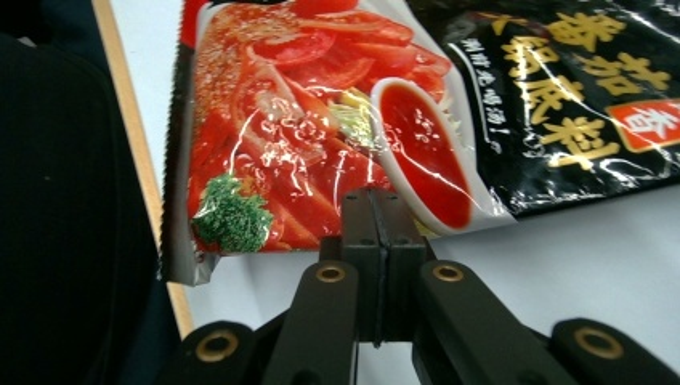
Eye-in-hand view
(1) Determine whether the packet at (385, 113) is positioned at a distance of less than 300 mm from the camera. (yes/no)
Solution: Yes.
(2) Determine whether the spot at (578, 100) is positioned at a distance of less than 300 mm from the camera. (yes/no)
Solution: Yes.
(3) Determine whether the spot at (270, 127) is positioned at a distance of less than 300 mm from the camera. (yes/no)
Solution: Yes.
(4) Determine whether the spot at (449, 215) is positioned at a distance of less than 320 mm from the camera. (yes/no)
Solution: Yes.
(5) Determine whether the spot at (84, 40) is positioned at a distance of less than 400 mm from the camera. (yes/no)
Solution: Yes.
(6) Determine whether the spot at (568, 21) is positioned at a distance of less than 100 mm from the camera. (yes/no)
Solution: No.
